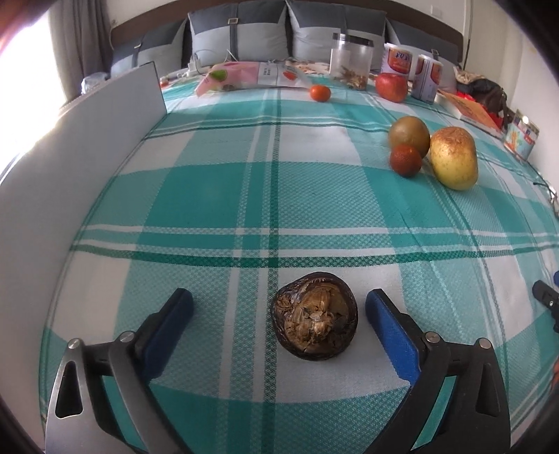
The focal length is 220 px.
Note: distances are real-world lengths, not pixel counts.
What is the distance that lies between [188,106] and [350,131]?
10.15 inches

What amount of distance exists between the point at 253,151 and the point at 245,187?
0.051m

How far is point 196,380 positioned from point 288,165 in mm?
170

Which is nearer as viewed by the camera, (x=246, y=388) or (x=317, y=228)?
(x=246, y=388)

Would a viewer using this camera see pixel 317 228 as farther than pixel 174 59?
No

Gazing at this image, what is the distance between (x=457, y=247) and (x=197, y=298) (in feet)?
0.614

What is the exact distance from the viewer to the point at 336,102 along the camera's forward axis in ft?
0.917

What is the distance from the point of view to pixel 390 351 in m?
0.074

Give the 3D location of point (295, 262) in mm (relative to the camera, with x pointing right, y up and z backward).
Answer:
(11, -18, -125)

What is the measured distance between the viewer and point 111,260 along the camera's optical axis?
0.124m

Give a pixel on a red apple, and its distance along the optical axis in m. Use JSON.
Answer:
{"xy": [391, 87], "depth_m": 0.286}

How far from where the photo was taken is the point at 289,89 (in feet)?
1.043

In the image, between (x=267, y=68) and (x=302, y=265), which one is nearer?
(x=302, y=265)

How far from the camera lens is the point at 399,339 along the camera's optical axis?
0.226 ft

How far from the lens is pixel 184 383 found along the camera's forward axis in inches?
3.24

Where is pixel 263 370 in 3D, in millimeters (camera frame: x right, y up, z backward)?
(-6, -68, -89)

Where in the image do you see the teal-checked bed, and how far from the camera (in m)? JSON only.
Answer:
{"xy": [210, 196], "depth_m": 0.158}

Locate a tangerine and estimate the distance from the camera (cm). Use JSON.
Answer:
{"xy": [320, 93], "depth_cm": 27.0}

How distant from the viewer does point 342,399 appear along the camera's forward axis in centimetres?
7.7

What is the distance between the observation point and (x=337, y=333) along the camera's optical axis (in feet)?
0.265
